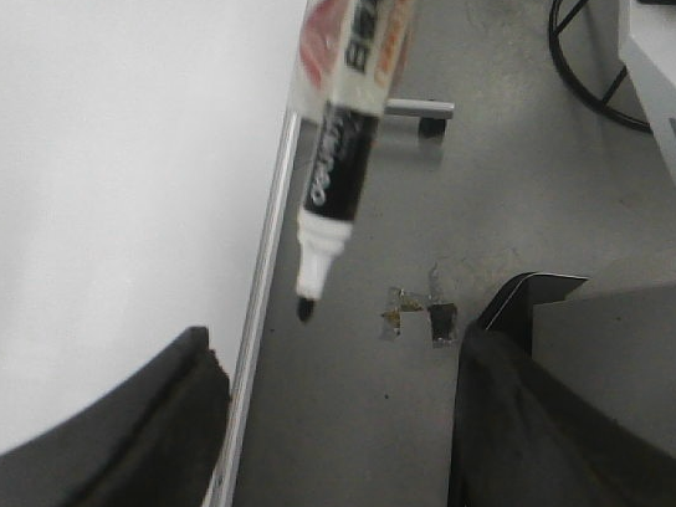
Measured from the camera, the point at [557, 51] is 1.182 m away.
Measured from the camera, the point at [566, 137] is 1.139 m away.
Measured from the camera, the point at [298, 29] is 0.494 m away.
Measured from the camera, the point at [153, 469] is 0.084 m away.
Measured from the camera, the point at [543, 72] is 1.180 m away.
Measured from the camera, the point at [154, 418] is 0.088 m away.
